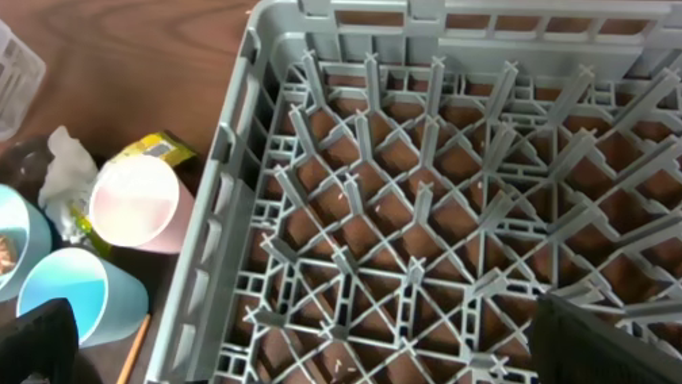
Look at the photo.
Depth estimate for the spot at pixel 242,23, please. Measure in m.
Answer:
0.502
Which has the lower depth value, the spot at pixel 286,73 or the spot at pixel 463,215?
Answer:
spot at pixel 463,215
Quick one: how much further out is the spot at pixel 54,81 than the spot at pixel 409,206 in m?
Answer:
0.116
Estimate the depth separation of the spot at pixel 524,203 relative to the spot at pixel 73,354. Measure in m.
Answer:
0.287
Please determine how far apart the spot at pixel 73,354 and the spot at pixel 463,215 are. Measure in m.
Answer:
0.341
